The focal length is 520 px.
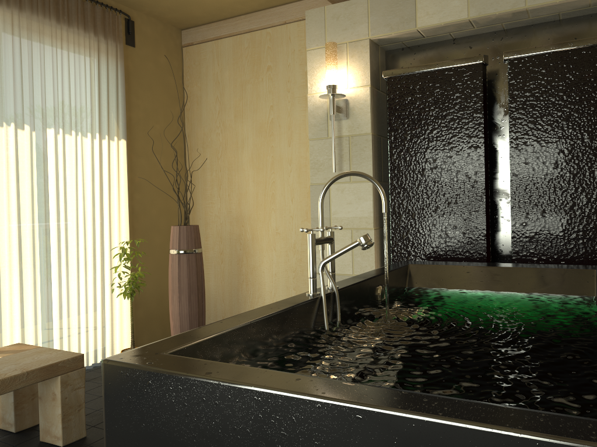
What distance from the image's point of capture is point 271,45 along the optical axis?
13.4 feet

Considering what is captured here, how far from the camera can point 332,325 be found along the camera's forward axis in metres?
1.90

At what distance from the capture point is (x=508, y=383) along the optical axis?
1.24 metres

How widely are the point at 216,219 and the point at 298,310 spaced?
9.07 ft

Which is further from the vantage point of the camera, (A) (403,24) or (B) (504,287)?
(A) (403,24)

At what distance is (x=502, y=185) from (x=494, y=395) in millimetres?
2334

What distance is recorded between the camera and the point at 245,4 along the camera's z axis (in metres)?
4.01

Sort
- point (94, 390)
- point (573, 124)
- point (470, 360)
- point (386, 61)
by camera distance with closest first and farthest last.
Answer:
point (470, 360) → point (573, 124) → point (94, 390) → point (386, 61)

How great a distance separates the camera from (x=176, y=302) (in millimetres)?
3399

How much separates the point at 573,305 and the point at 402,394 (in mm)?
1600

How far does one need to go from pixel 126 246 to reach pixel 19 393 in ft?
4.86

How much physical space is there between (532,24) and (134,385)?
3.11 m

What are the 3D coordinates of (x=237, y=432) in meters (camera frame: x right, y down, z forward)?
(-0.11, 0.40, 0.97)

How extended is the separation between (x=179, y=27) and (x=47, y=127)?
1642 mm

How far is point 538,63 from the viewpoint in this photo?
113 inches

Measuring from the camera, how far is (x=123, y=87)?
389 centimetres

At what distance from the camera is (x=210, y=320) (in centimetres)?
445

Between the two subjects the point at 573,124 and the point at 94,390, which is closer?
the point at 573,124

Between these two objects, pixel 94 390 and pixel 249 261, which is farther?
pixel 249 261

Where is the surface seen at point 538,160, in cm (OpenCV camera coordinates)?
(134, -31, 289)

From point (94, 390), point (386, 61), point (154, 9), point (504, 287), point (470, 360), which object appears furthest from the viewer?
point (154, 9)

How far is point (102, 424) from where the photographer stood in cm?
263

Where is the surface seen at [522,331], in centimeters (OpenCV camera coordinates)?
(75, 39, 173)
